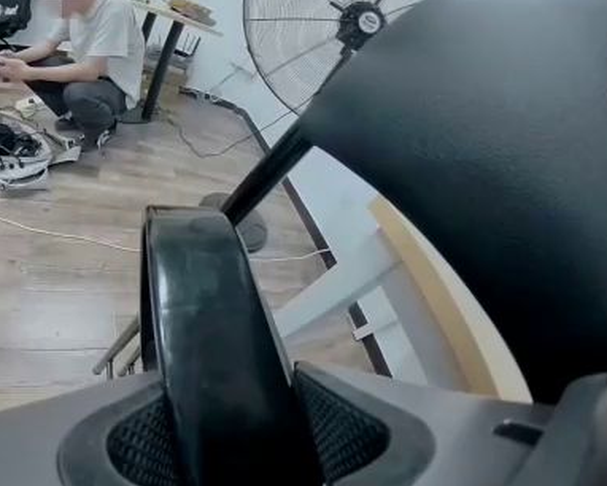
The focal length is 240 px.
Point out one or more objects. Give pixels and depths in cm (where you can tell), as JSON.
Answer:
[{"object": "wooden floor", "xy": [59, 275], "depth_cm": 53.3}, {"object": "chair", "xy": [205, 348]}]

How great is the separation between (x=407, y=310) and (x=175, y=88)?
252.9 centimetres

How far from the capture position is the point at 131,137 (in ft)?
3.87

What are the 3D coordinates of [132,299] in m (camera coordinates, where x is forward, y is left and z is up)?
(0.677, 0.583, -0.197)

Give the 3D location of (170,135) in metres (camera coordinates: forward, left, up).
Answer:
(1.451, 0.906, 0.785)

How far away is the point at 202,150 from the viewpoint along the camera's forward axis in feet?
5.18

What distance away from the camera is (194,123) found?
1785 millimetres

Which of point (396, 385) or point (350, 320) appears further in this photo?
point (350, 320)

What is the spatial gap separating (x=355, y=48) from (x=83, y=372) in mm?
1364

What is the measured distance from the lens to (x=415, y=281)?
0.865 ft

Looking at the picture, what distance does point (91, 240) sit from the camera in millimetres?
681

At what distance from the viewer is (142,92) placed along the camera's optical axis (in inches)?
61.65

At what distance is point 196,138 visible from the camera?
1.63 m

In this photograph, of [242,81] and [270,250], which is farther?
[242,81]

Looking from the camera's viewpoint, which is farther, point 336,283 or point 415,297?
point 336,283

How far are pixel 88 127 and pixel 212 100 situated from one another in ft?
6.17

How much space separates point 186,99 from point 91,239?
6.654 feet

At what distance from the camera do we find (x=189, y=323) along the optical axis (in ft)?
0.24
